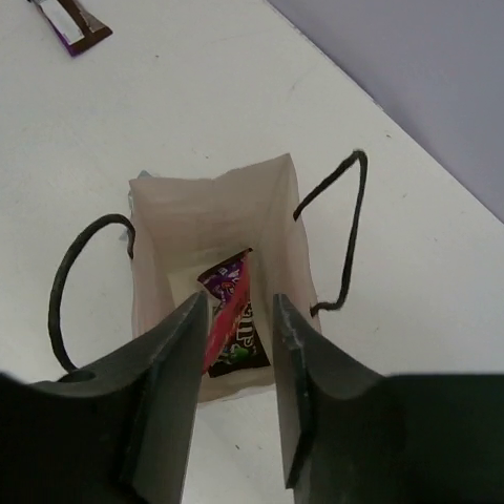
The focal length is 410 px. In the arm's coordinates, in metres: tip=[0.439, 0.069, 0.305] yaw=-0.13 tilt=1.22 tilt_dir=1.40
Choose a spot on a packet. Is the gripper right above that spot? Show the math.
Packet: pixel (233, 343)
Where the gripper would land: (219, 363)
Gap right in the image: about 0.013 m
Gap up in the image: about 0.018 m
Image right, in the arm's axes = (cos(yaw), sin(yaw)) = (cos(-0.13), sin(-0.13)) = (0.992, -0.130)
Image up, in the arm's axes = (-sin(yaw), cos(yaw)) = (0.130, 0.992)
Move = gap right * image right + gap up * image up = 0.013 * (0.992, -0.130) + 0.018 * (0.130, 0.992) = (0.015, 0.016) m
New position = tip + move = (0.439, 0.069) + (0.015, 0.016) = (0.454, 0.085) m
Length of the move = sqrt(0.015^2 + 0.016^2) = 0.022 m
Lined up (within 0.02 m)? 0.022 >= 0.02, so no
